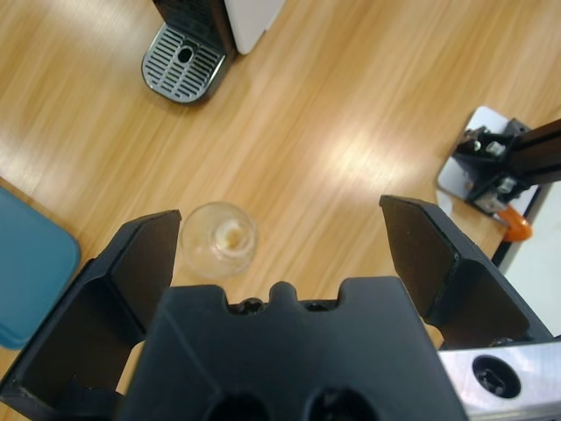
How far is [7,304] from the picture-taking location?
0.321m

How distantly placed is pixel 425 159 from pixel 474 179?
6.0cm

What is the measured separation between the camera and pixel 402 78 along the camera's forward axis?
1.048ft

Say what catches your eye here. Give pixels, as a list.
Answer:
- glass (216, 239)

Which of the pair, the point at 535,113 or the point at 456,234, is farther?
the point at 535,113

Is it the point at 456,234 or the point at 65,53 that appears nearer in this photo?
the point at 456,234

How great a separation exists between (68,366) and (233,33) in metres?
0.324

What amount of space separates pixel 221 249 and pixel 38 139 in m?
0.273

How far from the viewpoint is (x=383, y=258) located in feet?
1.049

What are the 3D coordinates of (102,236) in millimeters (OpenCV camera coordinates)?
(-228, 11, 323)

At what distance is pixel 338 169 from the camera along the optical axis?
0.320m

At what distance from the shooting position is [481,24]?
1.045 ft

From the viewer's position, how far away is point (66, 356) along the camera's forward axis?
6.1 centimetres

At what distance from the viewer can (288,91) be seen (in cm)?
32.1

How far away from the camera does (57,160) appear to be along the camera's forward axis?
0.323m

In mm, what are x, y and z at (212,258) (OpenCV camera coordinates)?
(-91, 38, 322)

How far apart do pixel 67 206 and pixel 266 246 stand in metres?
0.255
